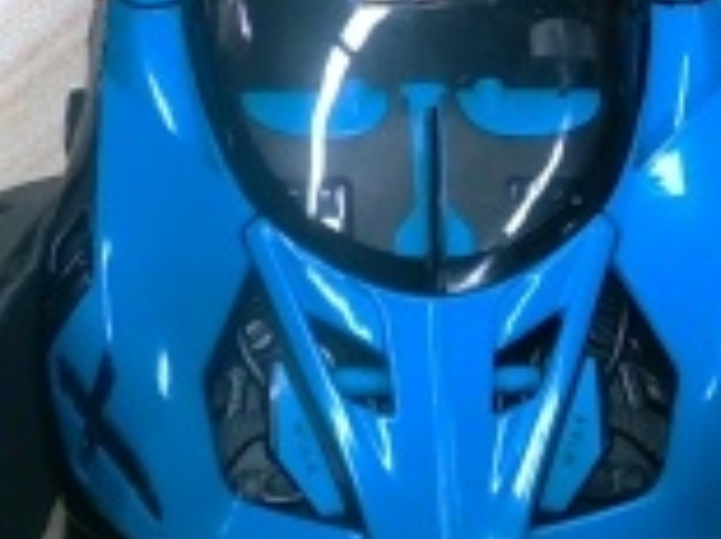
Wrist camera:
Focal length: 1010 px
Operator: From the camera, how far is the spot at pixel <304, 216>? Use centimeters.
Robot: 8 cm
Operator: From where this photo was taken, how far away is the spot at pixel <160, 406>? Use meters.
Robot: 0.07 m
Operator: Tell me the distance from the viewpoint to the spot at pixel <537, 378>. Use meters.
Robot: 0.08 m
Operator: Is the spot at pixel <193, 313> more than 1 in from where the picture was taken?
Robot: Yes
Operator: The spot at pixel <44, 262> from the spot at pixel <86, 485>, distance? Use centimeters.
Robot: 2 cm
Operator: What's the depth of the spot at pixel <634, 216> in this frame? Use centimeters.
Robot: 8 cm
